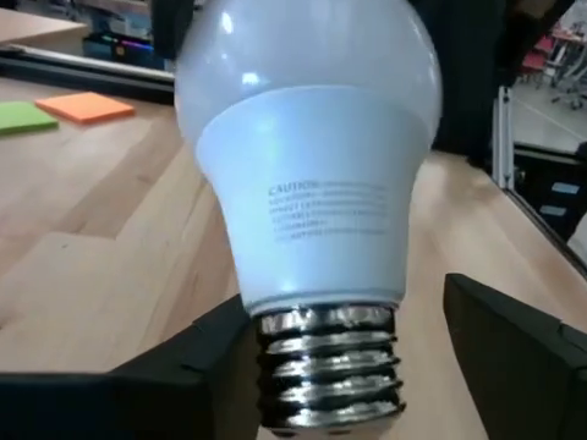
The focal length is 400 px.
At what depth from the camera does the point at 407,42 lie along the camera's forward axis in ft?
0.265

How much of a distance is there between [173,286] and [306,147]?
0.704ft

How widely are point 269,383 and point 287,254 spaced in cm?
2.5

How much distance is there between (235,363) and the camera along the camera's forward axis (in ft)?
0.230

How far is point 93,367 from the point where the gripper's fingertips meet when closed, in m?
0.168

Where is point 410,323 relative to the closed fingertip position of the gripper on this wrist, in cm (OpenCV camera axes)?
(5.9, 5.1, 15.6)

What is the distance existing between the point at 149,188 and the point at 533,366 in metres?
0.354

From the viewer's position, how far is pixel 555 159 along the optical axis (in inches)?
23.16

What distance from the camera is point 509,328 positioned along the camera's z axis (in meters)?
0.071

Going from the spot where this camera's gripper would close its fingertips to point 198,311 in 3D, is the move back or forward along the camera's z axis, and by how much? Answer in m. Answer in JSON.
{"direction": "forward", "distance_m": 0.143}

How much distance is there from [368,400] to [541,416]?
2.9 centimetres

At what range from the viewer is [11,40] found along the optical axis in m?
0.840

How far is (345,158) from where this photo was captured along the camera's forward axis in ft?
0.250

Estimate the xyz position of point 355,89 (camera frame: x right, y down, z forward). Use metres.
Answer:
(0.012, -0.025, 0.076)

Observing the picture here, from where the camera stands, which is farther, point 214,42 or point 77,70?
point 77,70

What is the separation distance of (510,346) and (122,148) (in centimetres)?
43.2

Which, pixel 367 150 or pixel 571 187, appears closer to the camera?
pixel 367 150

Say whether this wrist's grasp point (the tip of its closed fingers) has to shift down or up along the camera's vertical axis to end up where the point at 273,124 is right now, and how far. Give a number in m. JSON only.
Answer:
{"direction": "up", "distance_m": 0.039}

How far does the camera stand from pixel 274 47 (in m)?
0.077

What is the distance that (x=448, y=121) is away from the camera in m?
0.578

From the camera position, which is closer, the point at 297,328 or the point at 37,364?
the point at 297,328

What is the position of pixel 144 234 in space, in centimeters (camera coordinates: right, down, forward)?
(-11.1, 1.1, 31.1)

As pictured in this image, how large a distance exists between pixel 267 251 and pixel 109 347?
0.593ft

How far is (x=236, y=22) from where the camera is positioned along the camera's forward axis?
0.259 ft

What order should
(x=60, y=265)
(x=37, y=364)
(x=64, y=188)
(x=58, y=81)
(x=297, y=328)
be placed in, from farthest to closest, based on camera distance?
(x=58, y=81)
(x=64, y=188)
(x=60, y=265)
(x=37, y=364)
(x=297, y=328)

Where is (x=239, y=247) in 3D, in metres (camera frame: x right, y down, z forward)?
(-0.011, 0.006, 0.084)

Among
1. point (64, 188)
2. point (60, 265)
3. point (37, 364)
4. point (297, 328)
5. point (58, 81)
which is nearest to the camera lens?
point (297, 328)
